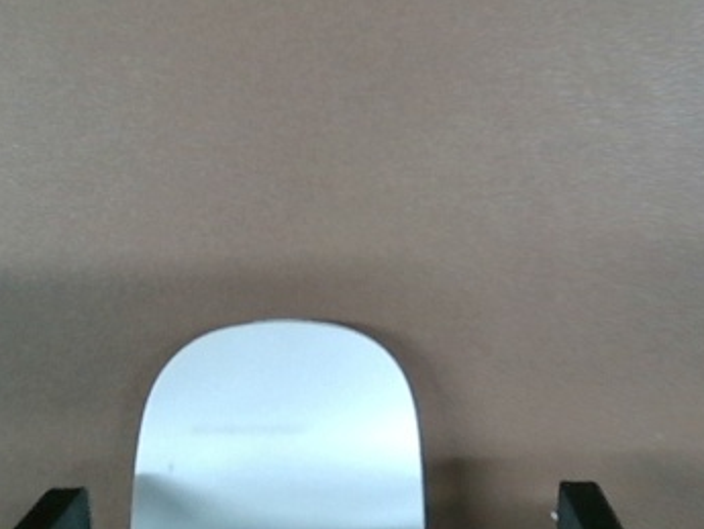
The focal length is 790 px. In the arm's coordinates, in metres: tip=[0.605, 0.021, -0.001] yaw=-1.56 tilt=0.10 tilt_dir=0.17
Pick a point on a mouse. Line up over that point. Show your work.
Mouse: at (278, 499)
Spot straight below the gripper: (328, 500)
Gap right in the image ≈ -0.009 m
Gap up in the image ≈ 0.004 m
Image right, in the arm's axes = (cos(yaw), sin(yaw)) = (cos(-1.56), sin(-1.56)) = (0.011, -1.000)
Image up, in the arm's axes = (-sin(yaw), cos(yaw)) = (1.000, 0.011)
Move = gap right * image right + gap up * image up = -0.009 * (0.011, -1.000) + 0.004 * (1.000, 0.011) = (0.004, 0.009) m
New position = tip + move = (0.605, 0.021) + (0.004, 0.009) = (0.609, 0.030) m
Distance to move = sqrt(0.004^2 + 0.009^2) = 0.010 m
Lined up to begin with (within 0.02 m)? 0.010 < 0.02, so yes
